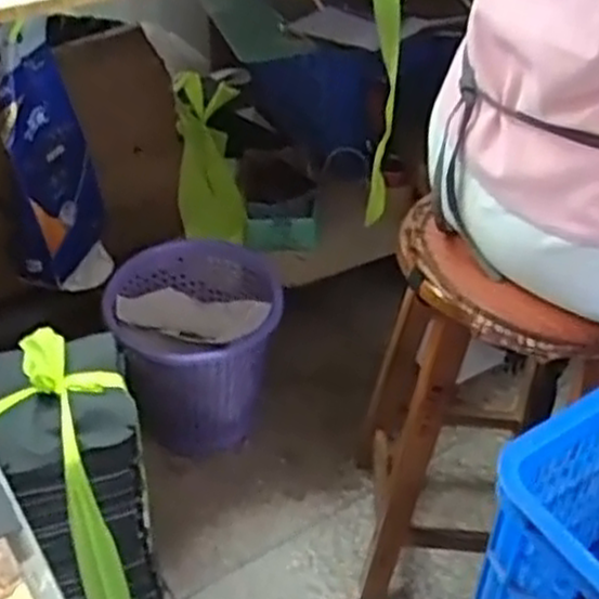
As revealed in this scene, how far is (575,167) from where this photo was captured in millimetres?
756

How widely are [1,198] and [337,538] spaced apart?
0.910 meters

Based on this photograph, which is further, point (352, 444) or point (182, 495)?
point (352, 444)

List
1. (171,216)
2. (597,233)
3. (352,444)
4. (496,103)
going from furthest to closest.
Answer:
(171,216), (352,444), (496,103), (597,233)

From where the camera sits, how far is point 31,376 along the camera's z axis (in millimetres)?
1040

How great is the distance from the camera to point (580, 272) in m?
0.802

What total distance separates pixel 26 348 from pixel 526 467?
0.618 m

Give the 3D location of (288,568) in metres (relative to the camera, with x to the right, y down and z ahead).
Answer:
(-0.017, 0.414, 1.328)

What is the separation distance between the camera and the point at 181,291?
4.978ft

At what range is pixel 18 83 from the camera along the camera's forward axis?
4.324 ft

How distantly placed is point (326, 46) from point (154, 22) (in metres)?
0.918

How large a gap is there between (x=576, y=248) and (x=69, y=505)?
2.129ft

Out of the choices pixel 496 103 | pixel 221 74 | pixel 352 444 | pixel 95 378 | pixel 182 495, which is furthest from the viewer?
pixel 221 74

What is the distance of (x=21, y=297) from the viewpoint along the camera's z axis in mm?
1708

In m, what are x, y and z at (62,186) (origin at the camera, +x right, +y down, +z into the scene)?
(-0.397, -0.188, 1.406)

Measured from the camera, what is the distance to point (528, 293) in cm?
86.7

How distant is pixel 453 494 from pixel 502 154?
73.3 centimetres

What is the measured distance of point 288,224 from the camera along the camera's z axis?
1.591 meters

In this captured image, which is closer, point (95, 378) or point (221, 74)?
point (95, 378)

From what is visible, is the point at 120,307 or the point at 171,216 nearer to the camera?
the point at 120,307

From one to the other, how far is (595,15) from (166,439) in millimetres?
1007

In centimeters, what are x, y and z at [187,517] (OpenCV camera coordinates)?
(-18.1, 35.3, 138.7)

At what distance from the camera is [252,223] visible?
1.588 metres
